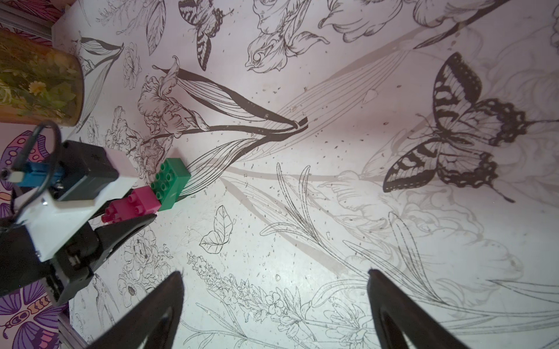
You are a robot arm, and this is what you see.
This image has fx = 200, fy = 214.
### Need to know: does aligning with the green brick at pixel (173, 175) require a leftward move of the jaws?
Yes.

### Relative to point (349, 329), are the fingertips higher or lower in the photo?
Higher.

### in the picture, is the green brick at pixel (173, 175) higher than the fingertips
Yes.

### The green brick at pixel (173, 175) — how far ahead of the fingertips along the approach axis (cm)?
15

